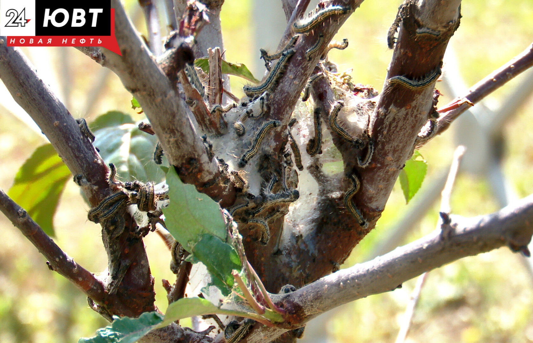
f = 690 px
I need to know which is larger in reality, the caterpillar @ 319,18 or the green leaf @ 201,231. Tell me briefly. Larger one: the green leaf.
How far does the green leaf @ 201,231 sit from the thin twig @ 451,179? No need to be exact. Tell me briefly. Best guess: 22 cm.
